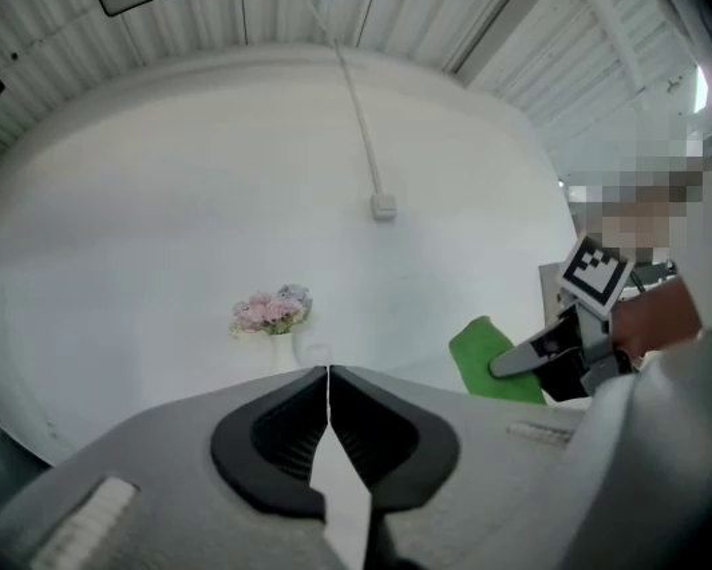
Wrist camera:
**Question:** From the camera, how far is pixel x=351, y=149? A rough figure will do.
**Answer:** The range from the camera to pixel x=351, y=149 is 0.73 m.

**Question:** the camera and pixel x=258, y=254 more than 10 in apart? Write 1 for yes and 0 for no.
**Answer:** 1

